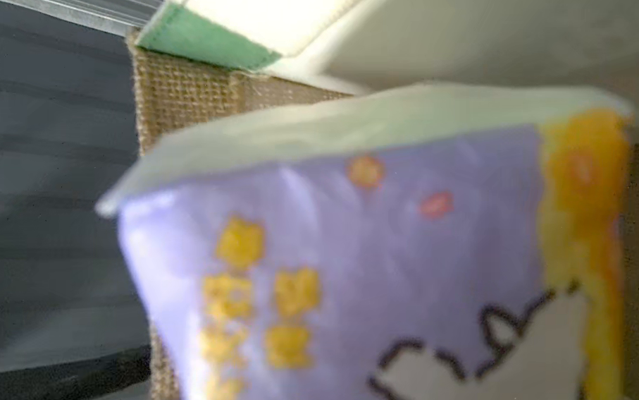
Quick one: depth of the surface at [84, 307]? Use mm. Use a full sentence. The camera sees the surface at [84, 307] at a depth of 659 millimetres.
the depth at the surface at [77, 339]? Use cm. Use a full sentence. Relative to the camera, the surface at [77, 339] sits at a depth of 65.8 centimetres.
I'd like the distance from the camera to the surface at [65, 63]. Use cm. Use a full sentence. From where the picture was taken, the surface at [65, 63] is about 64.0 centimetres away.
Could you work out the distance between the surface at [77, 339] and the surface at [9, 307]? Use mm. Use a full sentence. Between the surface at [77, 339] and the surface at [9, 307], the distance is 76 millimetres.
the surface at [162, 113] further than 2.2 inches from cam Yes
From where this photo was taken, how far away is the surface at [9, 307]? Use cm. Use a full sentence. Looking through the camera, the surface at [9, 307] is about 62.5 centimetres away.
